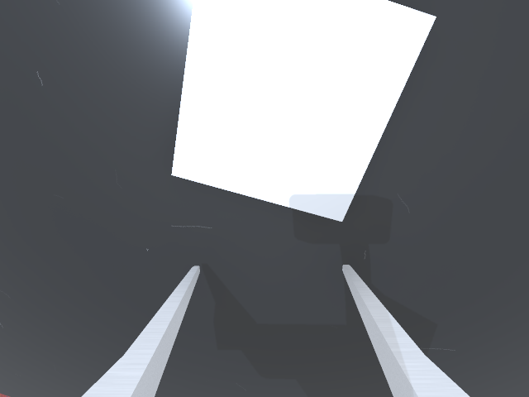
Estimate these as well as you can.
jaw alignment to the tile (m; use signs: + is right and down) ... [+0.01, -0.09]
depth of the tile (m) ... 0.09
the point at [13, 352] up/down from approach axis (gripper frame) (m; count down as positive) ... +0.10
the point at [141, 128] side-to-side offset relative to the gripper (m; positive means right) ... -0.06
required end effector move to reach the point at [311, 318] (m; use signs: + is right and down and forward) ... [+0.03, +0.05, +0.01]
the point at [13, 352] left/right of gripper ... left
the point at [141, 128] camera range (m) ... 0.11
